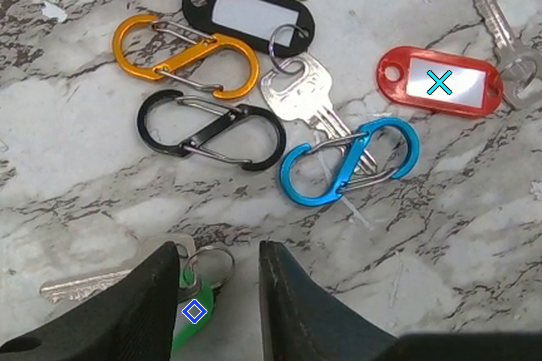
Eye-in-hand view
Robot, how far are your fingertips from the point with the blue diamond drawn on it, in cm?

2.8

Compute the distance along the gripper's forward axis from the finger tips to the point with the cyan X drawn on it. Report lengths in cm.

6.6

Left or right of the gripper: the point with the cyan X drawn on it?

right

